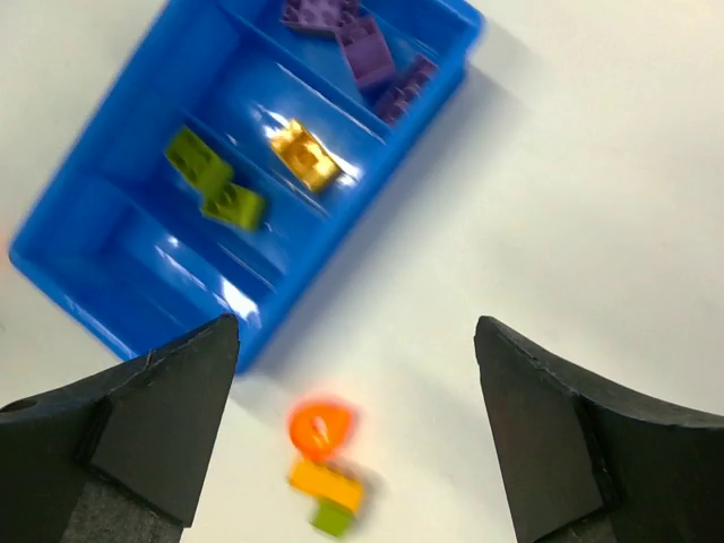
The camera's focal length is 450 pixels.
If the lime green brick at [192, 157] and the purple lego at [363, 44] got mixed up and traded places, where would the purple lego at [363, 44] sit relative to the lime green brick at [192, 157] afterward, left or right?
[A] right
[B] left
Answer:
B
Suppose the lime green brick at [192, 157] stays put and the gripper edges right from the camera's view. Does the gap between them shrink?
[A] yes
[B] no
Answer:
B
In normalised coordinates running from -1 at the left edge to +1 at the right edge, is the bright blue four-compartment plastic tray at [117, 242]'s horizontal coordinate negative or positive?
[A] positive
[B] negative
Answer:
B
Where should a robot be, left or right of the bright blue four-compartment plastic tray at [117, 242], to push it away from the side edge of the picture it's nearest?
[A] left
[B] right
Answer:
A
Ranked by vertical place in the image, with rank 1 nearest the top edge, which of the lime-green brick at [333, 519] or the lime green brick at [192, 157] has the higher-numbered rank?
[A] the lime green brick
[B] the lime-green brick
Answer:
B
